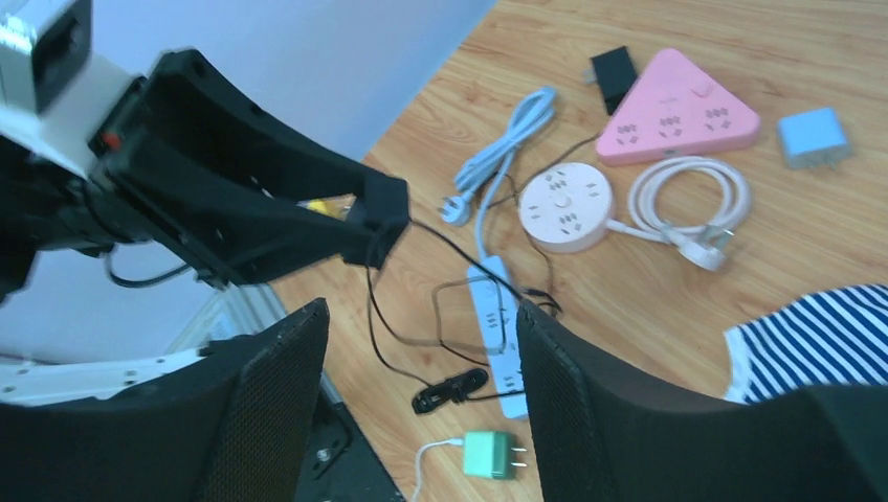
> To move the striped cloth at column 815, row 344 toward the middle of the image, do I slide it right or left?
Left
> Coming at the white power strip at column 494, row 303 from the side nearest the gripper: is that from the left or right in the image?
Left
> Camera's-eye view: which sideways move, right or left, would carry the gripper clear of the white power strip?
Left
> After exchanging the two side halves of this picture, would the right half contain the part of the striped cloth at column 815, row 344?
No
